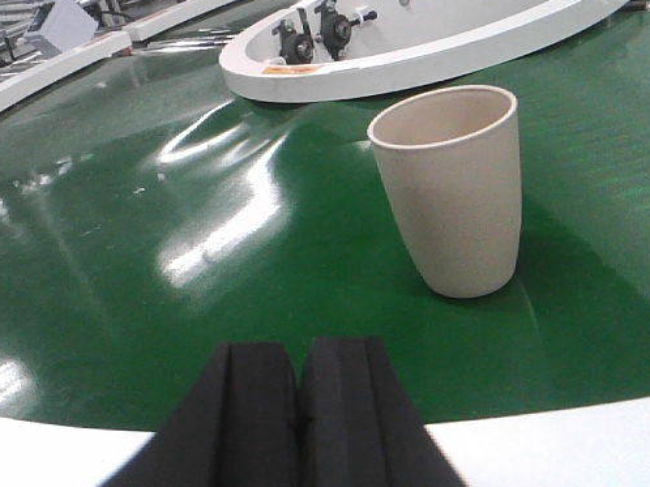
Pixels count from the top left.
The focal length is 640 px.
[request] what depth is the spot at pixel (114, 139) at
Report lengths in inches.
[reply] 32.7
[request] Need depth of the spot at pixel (212, 330) from the camera. Report lengths in inches.
[reply] 16.1
[request] Report the depth value at the spot at pixel (625, 55). Report lengths in inches.
[reply] 24.1
